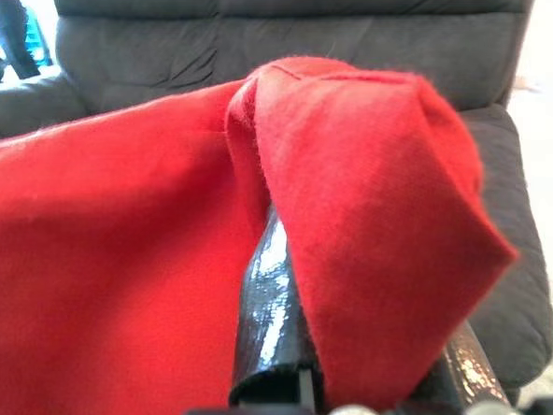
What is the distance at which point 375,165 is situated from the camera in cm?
6.4

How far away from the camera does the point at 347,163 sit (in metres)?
0.068

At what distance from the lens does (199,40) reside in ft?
3.348

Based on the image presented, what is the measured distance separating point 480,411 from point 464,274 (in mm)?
22

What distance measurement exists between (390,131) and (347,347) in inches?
1.63

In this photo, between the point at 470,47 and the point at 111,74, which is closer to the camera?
the point at 470,47

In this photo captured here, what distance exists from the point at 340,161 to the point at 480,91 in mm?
822

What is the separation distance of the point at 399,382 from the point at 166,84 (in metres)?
1.124

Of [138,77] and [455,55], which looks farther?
[138,77]

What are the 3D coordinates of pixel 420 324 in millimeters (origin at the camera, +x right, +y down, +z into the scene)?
(27, 22, 71)

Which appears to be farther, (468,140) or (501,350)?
(501,350)

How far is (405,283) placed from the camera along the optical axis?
6.8 cm

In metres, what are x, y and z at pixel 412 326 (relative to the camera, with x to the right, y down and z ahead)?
(0.025, 0.022, 0.071)

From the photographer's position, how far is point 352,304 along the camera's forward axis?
0.071 metres

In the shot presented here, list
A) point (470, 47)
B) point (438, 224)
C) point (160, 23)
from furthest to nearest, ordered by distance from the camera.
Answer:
point (160, 23) > point (470, 47) > point (438, 224)

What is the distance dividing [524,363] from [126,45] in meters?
1.194

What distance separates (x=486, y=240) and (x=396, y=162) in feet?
0.066

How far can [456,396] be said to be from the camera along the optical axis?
0.230 ft

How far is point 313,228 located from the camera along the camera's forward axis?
0.074 meters

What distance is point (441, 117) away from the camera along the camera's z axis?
6.7 centimetres

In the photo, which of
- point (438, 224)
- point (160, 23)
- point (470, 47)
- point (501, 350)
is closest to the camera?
point (438, 224)

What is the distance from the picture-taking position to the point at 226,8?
0.960 meters

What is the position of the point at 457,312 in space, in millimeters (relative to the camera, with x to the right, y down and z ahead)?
(34, 20, 70)
